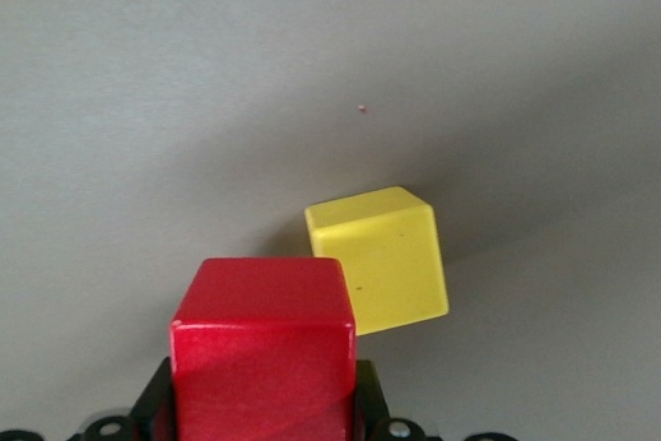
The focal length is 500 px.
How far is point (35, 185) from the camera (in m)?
0.236
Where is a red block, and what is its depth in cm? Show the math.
Position in the image: (259, 363)
Opposite edges: (170, 368), (355, 364)
Size in pixels = sqrt((355 - 170)^2 + (368 - 364)^2) = 185 px
Physical size: about 5.1 cm
Depth = focal length * physical size / size in pixels = 500 * 5.1 / 185 = 13.8 cm
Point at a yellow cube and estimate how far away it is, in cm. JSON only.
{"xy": [378, 260], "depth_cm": 21.1}
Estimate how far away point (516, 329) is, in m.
0.270
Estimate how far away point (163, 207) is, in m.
0.242
